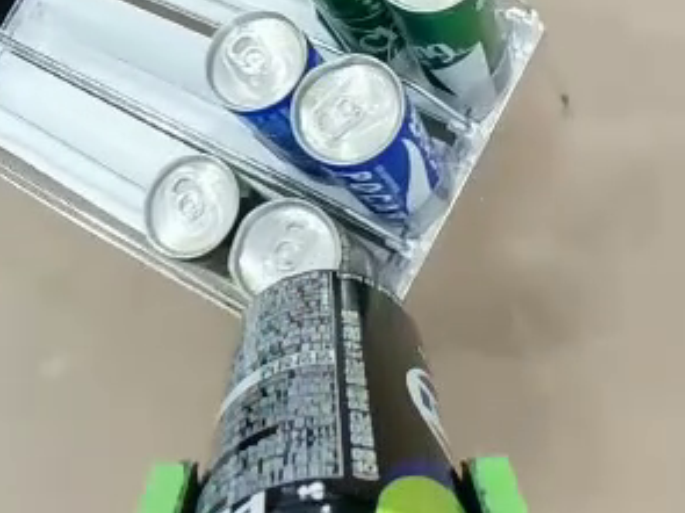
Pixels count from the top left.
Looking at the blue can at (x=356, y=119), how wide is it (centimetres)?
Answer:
approximately 4.4 centimetres
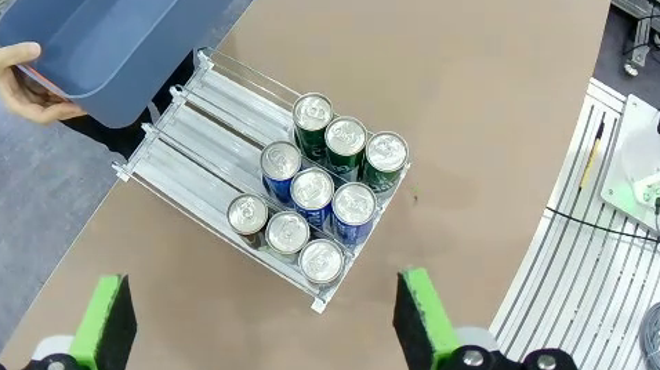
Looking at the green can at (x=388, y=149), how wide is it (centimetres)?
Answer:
approximately 4.9 centimetres
